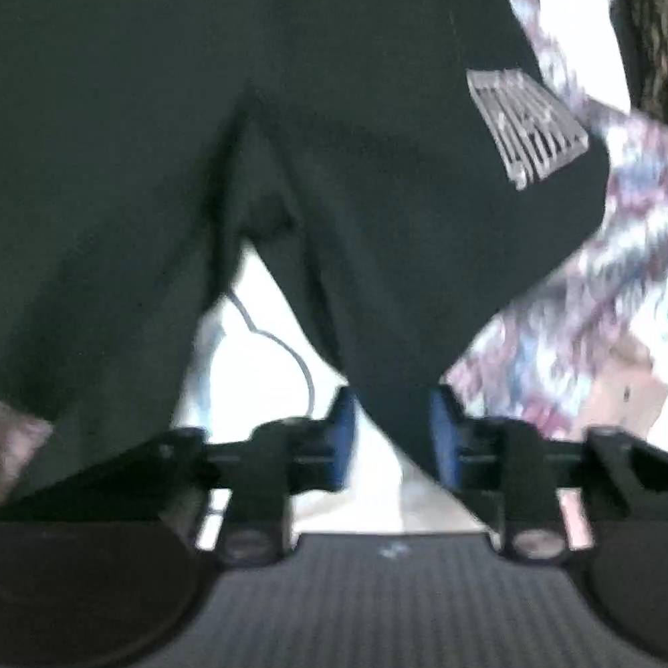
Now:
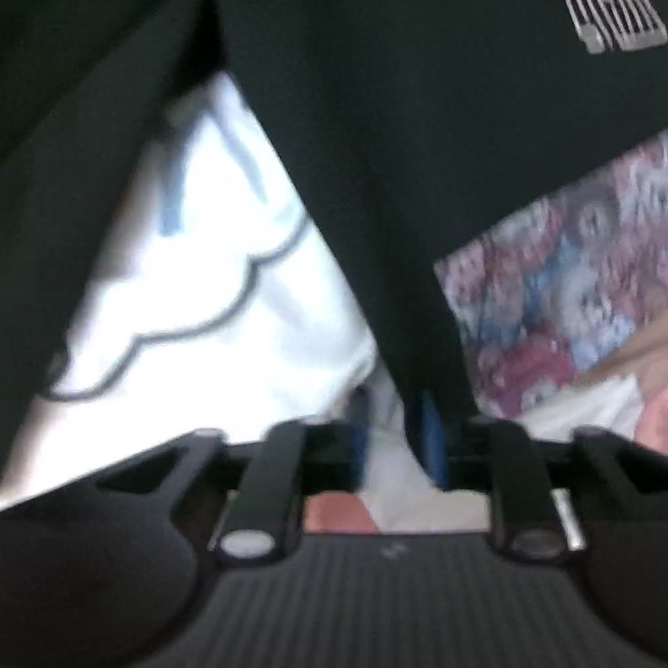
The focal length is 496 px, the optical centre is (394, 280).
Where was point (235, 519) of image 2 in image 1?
on the gripper
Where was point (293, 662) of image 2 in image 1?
on the gripper
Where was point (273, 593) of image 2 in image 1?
on the gripper
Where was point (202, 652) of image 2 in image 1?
on the gripper
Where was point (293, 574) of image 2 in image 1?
on the gripper
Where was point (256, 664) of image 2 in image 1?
on the gripper
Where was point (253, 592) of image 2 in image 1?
on the gripper
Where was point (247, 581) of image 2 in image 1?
on the gripper
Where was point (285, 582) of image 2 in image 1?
on the gripper
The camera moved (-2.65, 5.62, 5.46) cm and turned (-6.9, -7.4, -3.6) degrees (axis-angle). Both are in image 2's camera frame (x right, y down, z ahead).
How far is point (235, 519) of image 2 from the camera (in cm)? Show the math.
Same point in image 1: it moves with the camera, so can't triangulate
Depth ≈ 6.2 cm
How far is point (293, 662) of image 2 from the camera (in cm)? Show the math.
Same point in image 1: it moves with the camera, so can't triangulate
Depth ≈ 3.7 cm
